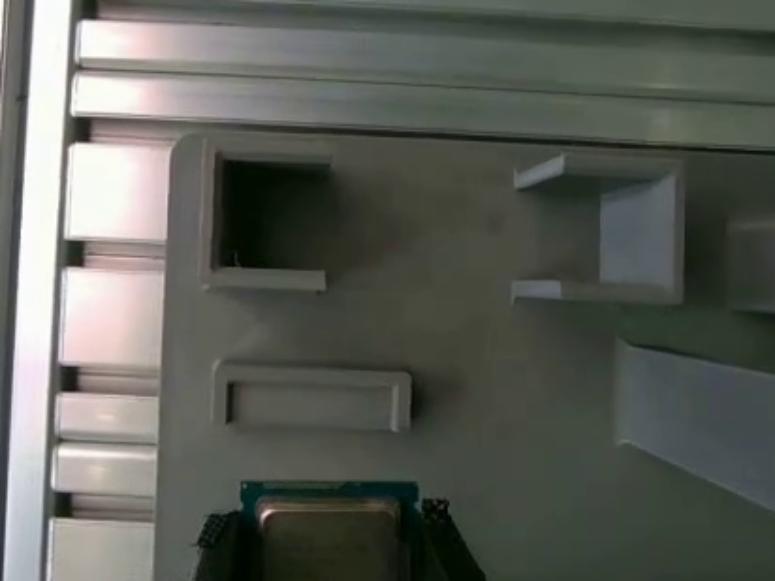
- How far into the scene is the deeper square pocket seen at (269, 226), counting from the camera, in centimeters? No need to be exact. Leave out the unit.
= 23
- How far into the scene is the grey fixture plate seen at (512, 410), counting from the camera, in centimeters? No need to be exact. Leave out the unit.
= 23
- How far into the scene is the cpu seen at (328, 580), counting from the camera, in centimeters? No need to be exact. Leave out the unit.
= 15
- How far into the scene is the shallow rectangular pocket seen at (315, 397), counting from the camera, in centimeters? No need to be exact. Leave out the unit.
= 22
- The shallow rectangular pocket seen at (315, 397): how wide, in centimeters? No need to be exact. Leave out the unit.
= 2
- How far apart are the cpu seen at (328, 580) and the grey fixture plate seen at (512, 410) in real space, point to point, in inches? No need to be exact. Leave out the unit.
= 4
